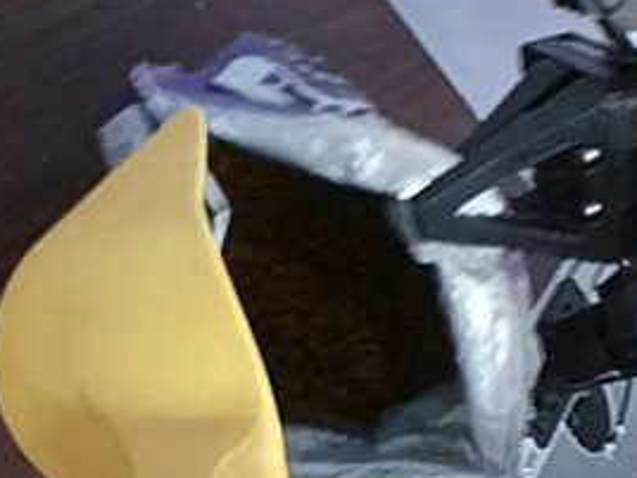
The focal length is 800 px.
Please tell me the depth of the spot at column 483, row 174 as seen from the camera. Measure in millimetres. Around 264 mm.
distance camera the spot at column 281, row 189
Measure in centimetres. Around 29.5 cm.
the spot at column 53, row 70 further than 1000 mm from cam No.
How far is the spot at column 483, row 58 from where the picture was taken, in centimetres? Roughly 84.6 cm from the viewpoint.
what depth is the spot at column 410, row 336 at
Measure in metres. It's about 0.326 m away.
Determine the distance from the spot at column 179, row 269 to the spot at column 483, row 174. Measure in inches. Close to 6.5 in.
